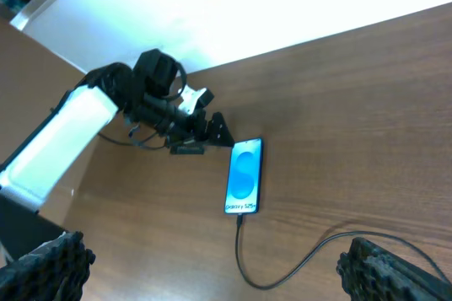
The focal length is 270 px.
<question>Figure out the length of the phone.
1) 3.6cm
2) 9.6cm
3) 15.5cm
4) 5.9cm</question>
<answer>3) 15.5cm</answer>
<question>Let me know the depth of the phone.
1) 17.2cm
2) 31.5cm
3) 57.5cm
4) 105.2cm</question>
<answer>3) 57.5cm</answer>
